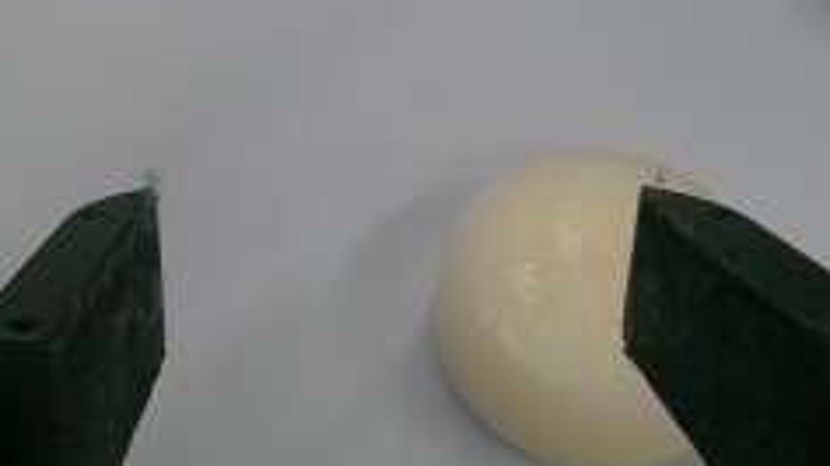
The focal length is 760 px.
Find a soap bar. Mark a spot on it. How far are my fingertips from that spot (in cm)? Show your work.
Where the fingertips would meet: pixel (380, 247), depth ≈ 11.4 cm
Soap bar: pixel (534, 275), depth ≈ 15.0 cm
Ahead = object depth − fingertip depth = 15.0 − 11.4 = 3.6 cm
Right of the fingertips ≈ 3.3 cm
Down from the fingertips ≈ 0.8 cm
Total distance = √(ahead² + right² + down²) = √(3.6² + 3.3² + 0.8²) = 4.9 cm
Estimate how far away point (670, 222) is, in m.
0.091
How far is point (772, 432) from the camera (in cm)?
7.4
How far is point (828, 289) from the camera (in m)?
0.075
